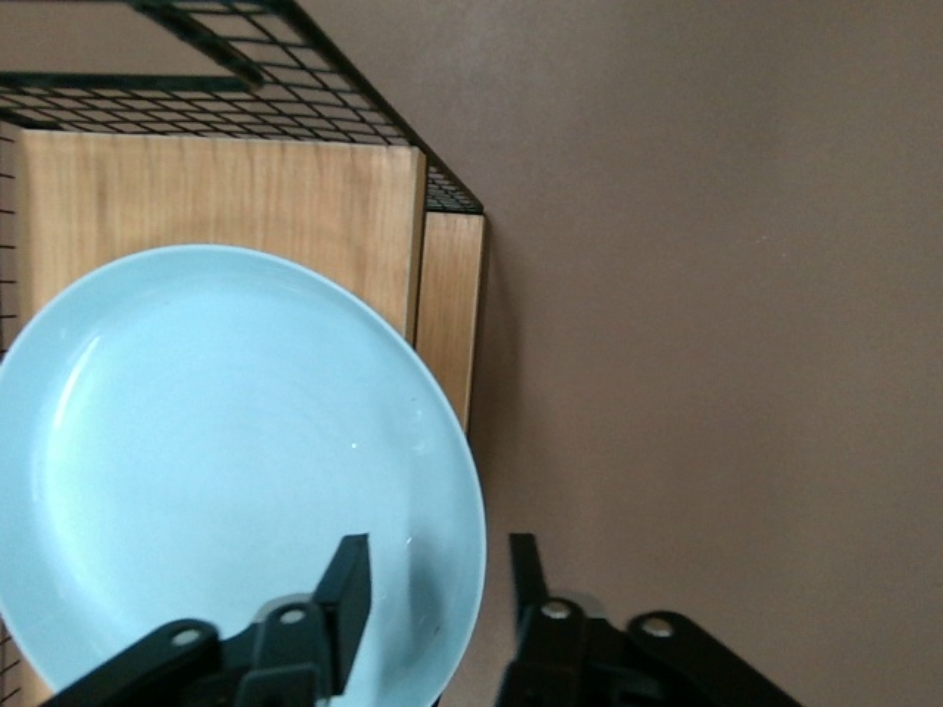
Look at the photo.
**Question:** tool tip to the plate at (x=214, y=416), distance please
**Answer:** 0.094 meters

